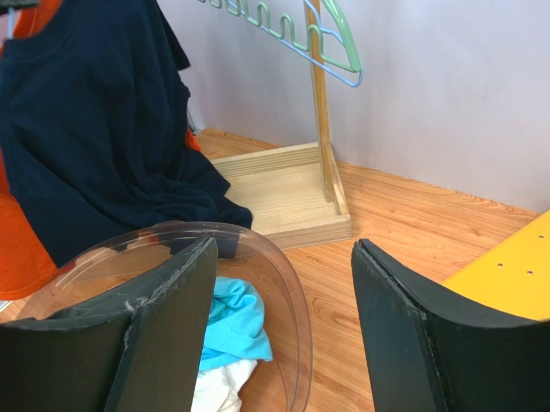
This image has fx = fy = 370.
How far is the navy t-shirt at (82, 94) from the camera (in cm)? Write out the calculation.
True size: about 32.6 cm
Edges: (50, 21), (142, 228)
Size in pixels = sqrt((142 - 50)^2 + (228 - 21)^2) = 227 px
Depth = focal length * true size / size in pixels = 370 * 32.6 / 227 = 53.1 cm
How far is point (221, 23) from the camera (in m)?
0.750
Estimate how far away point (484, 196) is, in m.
0.699
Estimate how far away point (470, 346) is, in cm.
5.3
